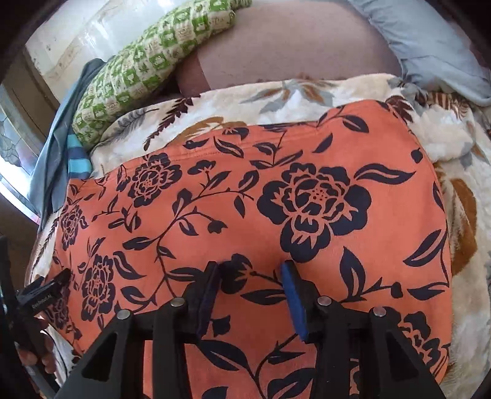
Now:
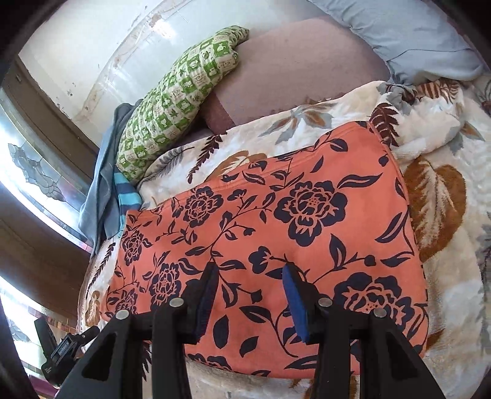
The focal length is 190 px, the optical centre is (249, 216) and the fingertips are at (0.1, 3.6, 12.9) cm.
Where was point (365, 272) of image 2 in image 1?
[392, 307]
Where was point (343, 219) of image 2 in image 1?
[363, 228]
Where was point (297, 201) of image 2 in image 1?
[294, 191]
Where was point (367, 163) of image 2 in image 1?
[395, 153]
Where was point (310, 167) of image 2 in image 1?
[312, 145]
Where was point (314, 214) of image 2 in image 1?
[320, 216]
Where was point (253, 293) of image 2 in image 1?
[217, 321]
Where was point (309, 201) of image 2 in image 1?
[313, 194]
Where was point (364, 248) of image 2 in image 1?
[389, 272]
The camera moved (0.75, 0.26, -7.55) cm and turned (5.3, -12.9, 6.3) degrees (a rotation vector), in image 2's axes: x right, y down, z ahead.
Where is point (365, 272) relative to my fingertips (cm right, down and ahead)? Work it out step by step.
In image 1: (392, 307)
Lens distortion: too large to triangulate
Estimated depth ≈ 12.6 cm
Right of the camera ≈ 9.3 cm
Down from the camera ≈ 4.5 cm
Offset = (right, down, depth) - fingertips = (9.3, 4.5, 12.6) - (0.1, 3.6, 12.9) = (9.2, 0.9, -0.3) cm
If I closed now, would that point be between the fingertips? no
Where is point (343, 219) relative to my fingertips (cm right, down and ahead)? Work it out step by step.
In image 1: (363, 228)
Lens distortion: noticeable, but triangulation still works here
With the camera's turn undone = (363, 228) rotated by (-5.3, 12.9, -6.3) degrees = (435, 232)
Shift in x = 435 - 343 = 92 px
Pixels from centre = 435 - 249 = 186 px
Depth = (focal length · move right - pixels from centre · move ahead) / shift = (190 · 0.75 - 186 · (-7.55)) / 92 = (142.5 - (-1404.3)) / 92 = 1546.8 / 92 = 16.8 cm
Right of the camera ≈ 9.2 cm
Down from the camera ≈ 0.3 cm
Offset = (right, down, depth) - fingertips = (9.2, 0.3, 16.8) - (0.1, 3.6, 12.9) = (9.1, -3.3, 3.9) cm
If I closed now, would that point be between the fingertips? no
